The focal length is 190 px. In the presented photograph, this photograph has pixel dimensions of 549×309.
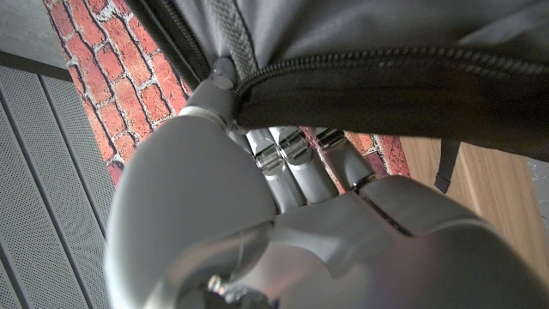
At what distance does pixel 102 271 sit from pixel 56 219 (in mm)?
358

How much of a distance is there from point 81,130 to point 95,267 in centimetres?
76.7

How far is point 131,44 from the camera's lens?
1.740 ft

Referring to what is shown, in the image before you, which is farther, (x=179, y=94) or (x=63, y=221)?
(x=63, y=221)

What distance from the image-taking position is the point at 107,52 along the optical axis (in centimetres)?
54.3

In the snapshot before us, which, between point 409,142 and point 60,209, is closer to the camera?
point 409,142

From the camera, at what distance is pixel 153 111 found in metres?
0.55

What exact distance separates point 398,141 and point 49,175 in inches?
61.64

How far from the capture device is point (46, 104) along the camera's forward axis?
1.08 meters

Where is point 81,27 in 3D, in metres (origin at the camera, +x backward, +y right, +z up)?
(-0.537, -0.532, 0.339)

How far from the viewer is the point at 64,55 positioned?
0.56 meters

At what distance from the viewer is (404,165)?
0.49 metres

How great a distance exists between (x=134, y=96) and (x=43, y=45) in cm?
102.5

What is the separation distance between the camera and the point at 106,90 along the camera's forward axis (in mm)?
558

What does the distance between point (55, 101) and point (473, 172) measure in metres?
1.82

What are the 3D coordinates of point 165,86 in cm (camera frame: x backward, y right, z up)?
(-54.0, -29.7, 19.0)

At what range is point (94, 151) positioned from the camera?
4.100ft

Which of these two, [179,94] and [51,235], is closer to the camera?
[179,94]

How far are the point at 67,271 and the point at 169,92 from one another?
1.08 m

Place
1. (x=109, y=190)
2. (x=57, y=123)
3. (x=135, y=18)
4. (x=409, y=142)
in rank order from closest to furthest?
1. (x=409, y=142)
2. (x=135, y=18)
3. (x=57, y=123)
4. (x=109, y=190)

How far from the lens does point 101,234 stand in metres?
1.15

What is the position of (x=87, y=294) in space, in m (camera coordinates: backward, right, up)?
(-0.998, -0.956, -0.649)

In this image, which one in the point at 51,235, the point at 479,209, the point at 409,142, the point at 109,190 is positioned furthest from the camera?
the point at 109,190
